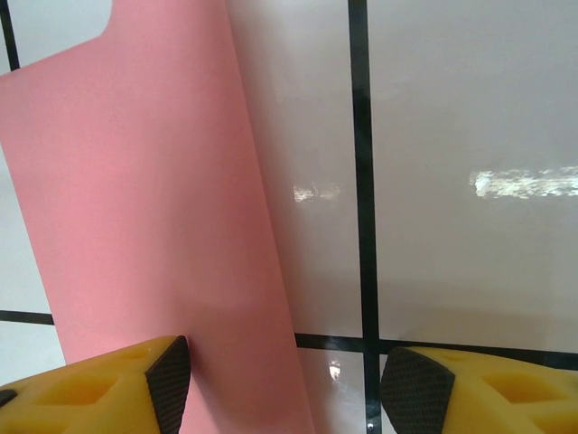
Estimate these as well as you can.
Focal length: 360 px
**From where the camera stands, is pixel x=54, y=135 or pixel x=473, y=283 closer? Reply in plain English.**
That's pixel x=473, y=283.

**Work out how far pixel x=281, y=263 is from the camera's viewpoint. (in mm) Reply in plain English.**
Estimated at 82 millimetres.

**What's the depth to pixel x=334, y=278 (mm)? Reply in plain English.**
Pixel x=334, y=278 sits about 80 millimetres away.

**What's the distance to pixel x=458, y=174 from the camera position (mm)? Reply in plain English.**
I'd say 68 millimetres.

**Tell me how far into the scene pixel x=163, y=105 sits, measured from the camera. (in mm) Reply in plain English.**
Pixel x=163, y=105 sits about 80 millimetres away.

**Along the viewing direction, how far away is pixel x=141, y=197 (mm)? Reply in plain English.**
Around 87 millimetres.

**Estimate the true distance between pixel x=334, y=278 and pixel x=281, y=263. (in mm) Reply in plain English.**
About 13 millimetres.

